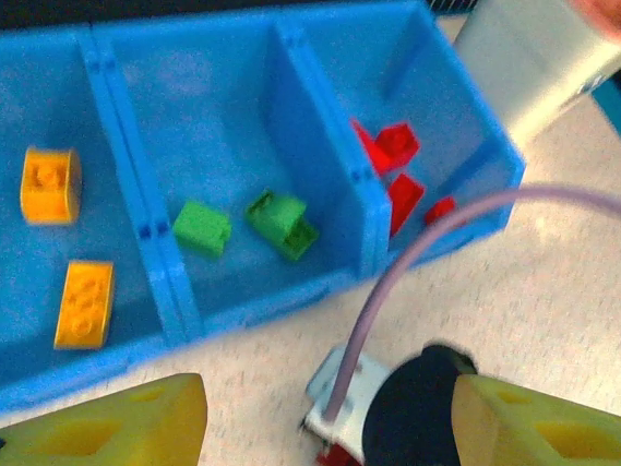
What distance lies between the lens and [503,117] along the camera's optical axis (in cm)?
41.7

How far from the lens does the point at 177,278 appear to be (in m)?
0.262

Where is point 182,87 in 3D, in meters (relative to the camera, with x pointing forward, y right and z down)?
(0.389, -0.115, -0.131)

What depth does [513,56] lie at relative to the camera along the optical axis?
379 mm

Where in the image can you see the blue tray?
[148, 242]

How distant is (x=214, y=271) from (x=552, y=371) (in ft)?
1.134

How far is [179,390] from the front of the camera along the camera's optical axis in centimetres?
8.0

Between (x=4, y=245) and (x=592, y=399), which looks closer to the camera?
(x=4, y=245)

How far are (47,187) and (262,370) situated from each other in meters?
0.225

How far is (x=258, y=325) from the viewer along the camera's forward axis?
36.9 cm

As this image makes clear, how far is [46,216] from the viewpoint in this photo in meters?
0.339

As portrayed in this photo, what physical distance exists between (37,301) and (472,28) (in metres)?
0.452

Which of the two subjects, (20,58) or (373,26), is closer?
(20,58)

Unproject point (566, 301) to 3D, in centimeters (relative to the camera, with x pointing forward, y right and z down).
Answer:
(45.1, 28.0, 7.5)

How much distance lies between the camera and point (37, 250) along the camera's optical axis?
0.350m

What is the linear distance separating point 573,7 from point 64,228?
17.56 inches

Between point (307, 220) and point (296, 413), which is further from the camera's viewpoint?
point (307, 220)

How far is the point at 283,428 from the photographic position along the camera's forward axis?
340 mm
